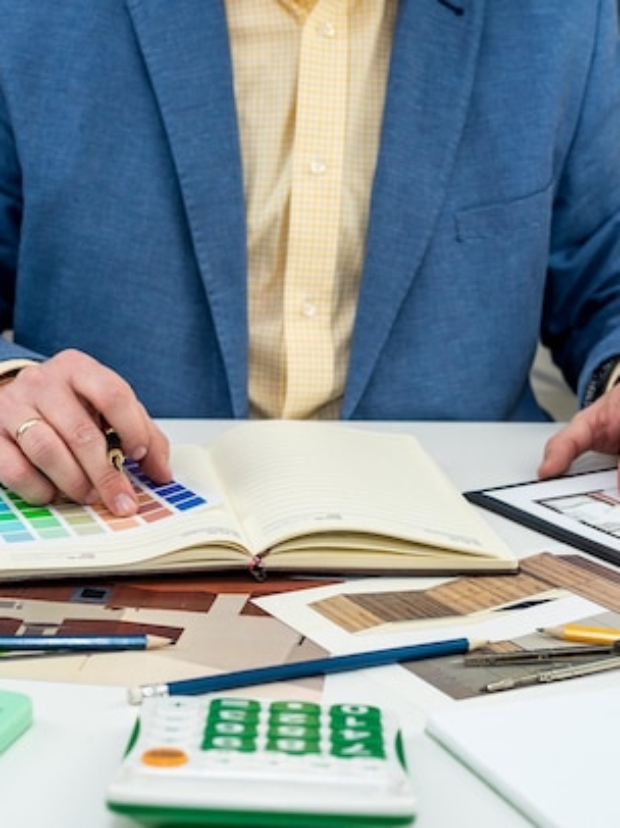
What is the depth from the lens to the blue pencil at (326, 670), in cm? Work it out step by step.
Opposite edges: (130, 697), (480, 643)
True size across the view ~ 17.1 cm
Size in pixels = sqrt((480 - 130)**2 + (697 - 643)**2) = 354 px
Focal length ~ 1400 px
Distance = focal length * true size / size in pixels = 1400 * 17.1 / 354 = 67.6 cm
